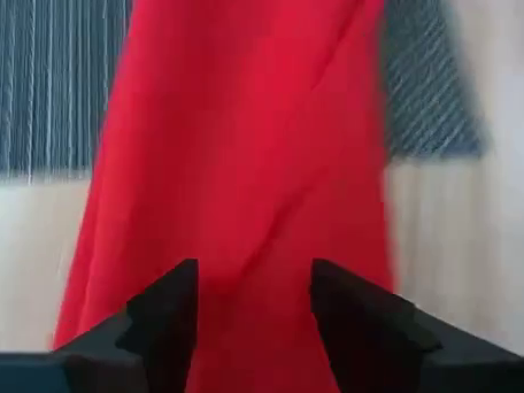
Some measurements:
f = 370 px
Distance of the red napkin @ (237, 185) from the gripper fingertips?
3.6 centimeters.
